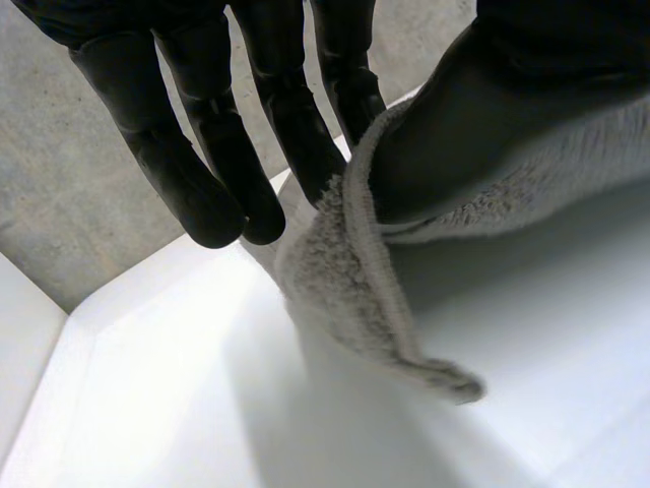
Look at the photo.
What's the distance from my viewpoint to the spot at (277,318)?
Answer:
29.7 cm
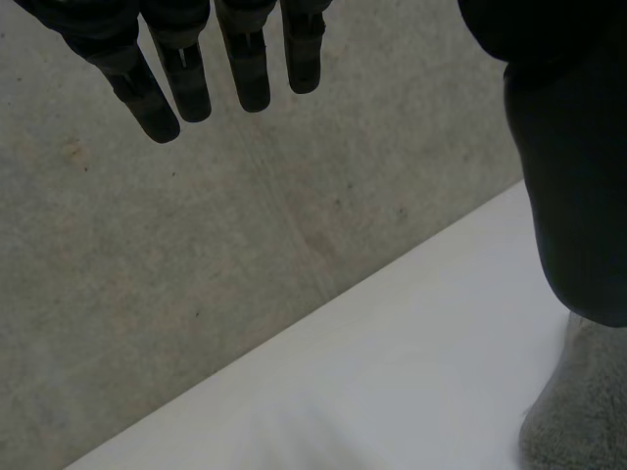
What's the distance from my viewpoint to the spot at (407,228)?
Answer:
76.2 cm
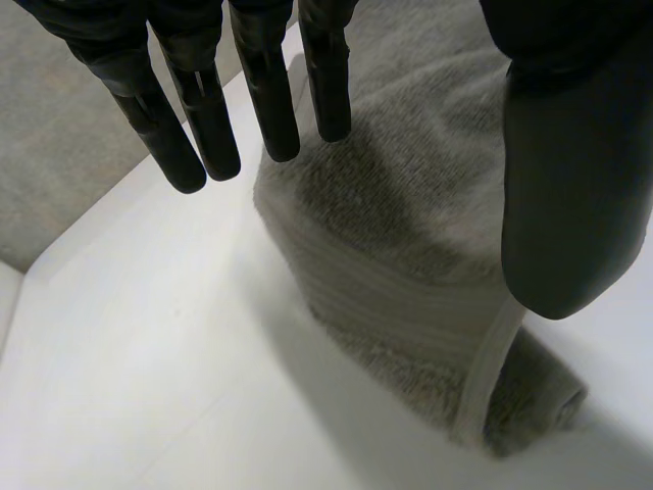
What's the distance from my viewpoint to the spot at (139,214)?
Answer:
46.4 cm
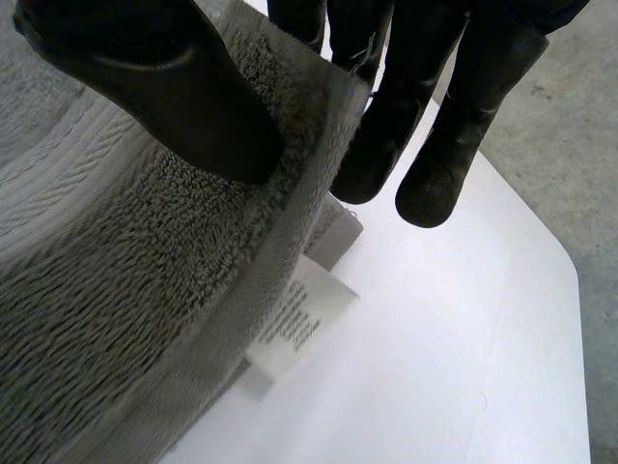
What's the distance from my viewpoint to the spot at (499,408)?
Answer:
26.6 cm
